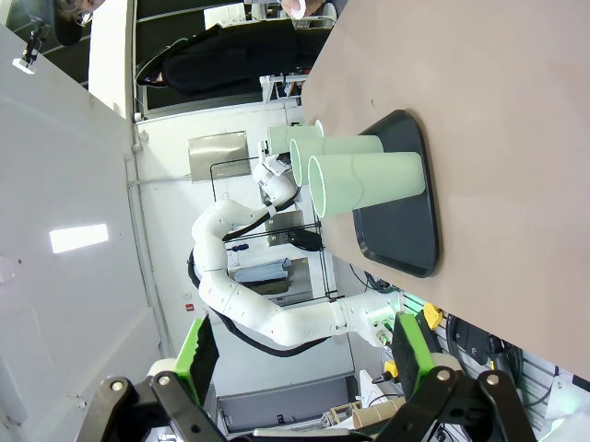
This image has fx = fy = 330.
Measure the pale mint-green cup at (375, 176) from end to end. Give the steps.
Actual size ≈ 16.8 cm
Edge pixels: (309, 188), (422, 169)
Apparent size = sqrt((422 - 309)^2 + (188 - 169)^2) = 115 px
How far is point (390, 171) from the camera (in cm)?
43.7
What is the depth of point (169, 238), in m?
4.222
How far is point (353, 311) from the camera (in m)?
0.983
